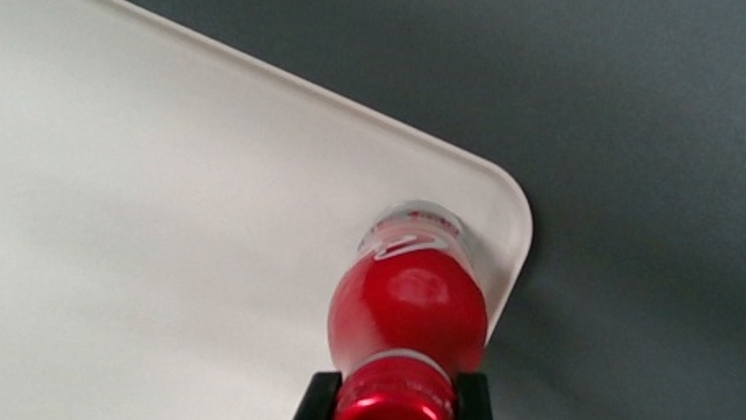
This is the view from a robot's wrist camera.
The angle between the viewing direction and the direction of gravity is 7°.
